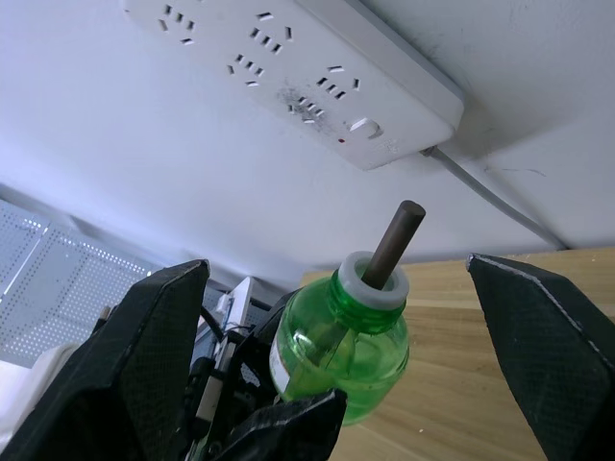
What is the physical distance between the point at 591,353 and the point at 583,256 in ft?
0.927

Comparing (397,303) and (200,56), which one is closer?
(397,303)

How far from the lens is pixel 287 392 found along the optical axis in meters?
0.149

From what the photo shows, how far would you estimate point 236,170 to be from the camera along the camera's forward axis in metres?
0.417

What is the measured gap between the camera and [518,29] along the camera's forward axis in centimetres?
16.1

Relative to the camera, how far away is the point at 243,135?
1.110 ft

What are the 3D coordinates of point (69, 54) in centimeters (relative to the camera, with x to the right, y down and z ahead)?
(-20.3, -15.2, 31.5)

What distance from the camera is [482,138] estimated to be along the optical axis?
0.764 ft

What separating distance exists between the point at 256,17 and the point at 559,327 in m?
0.167

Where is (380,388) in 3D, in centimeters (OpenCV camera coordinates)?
(2.6, 5.7, 13.5)

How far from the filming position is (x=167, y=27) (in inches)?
7.65

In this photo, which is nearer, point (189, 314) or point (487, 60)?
point (189, 314)

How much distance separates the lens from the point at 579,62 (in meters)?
0.165

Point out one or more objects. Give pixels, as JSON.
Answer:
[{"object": "dark wick", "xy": [394, 238]}]

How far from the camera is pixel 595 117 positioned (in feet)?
0.618

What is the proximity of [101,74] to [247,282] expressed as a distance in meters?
0.694

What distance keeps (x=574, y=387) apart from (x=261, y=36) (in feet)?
0.583

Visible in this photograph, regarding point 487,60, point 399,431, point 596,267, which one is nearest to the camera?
point 487,60
